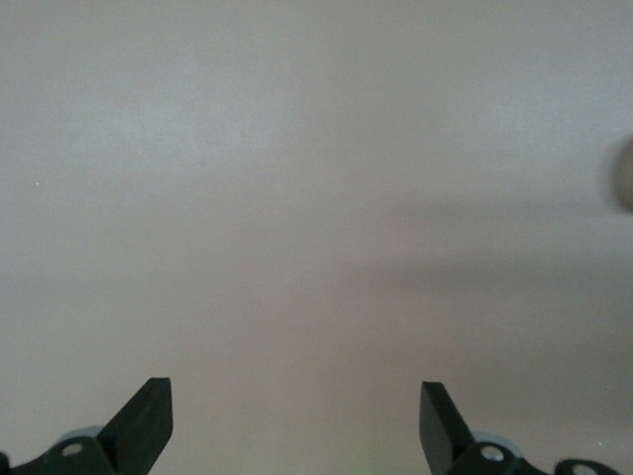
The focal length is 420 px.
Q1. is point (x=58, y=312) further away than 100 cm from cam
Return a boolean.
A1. False

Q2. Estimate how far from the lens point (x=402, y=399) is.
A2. 64.4 cm

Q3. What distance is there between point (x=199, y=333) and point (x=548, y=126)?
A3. 58.4 cm

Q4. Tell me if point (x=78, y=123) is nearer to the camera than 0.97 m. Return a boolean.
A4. True

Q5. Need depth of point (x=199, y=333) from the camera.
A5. 63.6 cm

